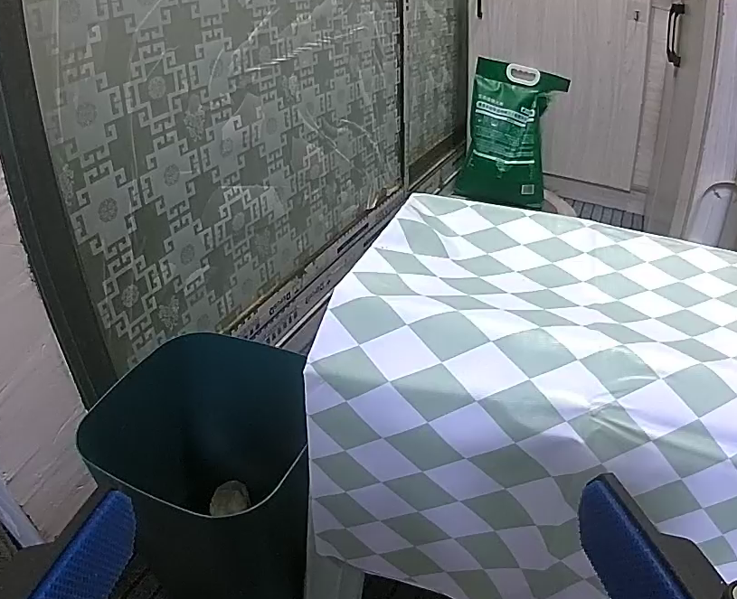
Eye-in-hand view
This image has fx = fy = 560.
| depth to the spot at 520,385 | 288 millimetres |
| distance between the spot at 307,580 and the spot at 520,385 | 285 millimetres |
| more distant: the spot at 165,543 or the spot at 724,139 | the spot at 724,139 |
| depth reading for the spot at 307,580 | 440 millimetres |
